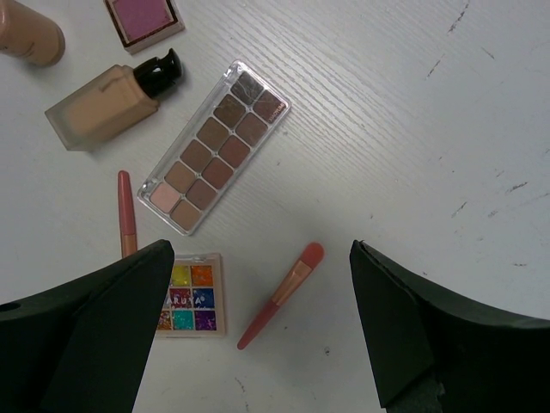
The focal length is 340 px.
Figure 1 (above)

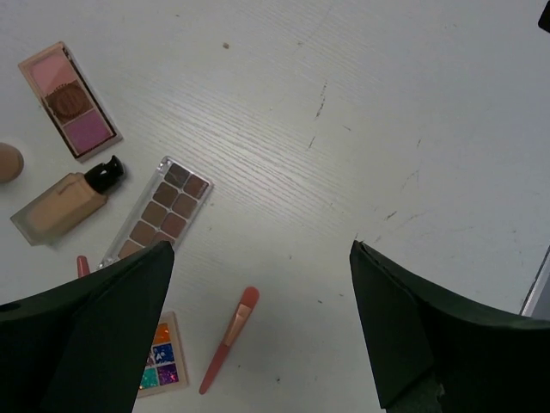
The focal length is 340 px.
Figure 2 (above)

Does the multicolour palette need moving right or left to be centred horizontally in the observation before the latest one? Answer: Right
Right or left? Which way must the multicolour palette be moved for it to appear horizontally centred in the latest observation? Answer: Right
